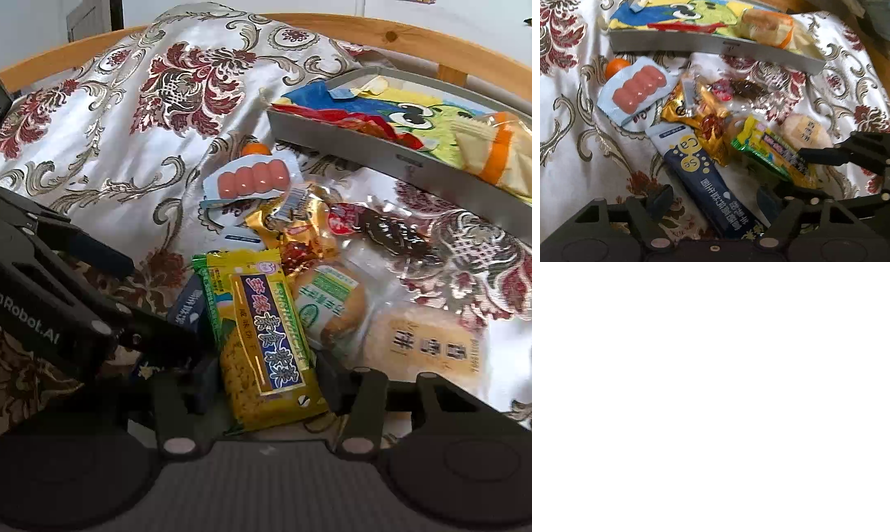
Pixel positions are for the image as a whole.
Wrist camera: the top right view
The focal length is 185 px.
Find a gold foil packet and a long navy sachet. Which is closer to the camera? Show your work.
Gold foil packet: pixel (703, 121), depth ≈ 19.3 cm
Long navy sachet: pixel (713, 180), depth ≈ 15.0 cm
Comparison: 15.0 < 19.3
Closer to the camera: long navy sachet
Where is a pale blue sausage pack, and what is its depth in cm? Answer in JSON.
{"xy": [636, 91], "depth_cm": 17.2}
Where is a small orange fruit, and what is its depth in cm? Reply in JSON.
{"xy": [615, 65], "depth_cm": 17.8}
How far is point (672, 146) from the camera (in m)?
0.168
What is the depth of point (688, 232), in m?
0.137
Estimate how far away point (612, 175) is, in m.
0.141
